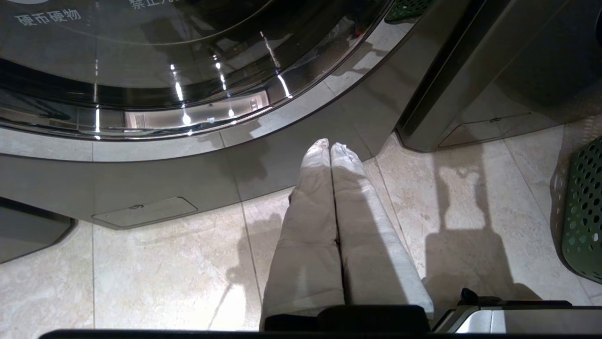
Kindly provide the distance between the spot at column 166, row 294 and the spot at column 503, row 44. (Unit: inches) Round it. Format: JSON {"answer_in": 29}
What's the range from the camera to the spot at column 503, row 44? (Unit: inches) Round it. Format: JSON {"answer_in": 16}
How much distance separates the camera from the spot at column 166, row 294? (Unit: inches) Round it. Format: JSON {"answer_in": 25}
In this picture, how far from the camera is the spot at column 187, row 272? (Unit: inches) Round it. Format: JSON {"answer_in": 26}
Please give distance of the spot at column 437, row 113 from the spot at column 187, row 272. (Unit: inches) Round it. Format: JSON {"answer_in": 24}
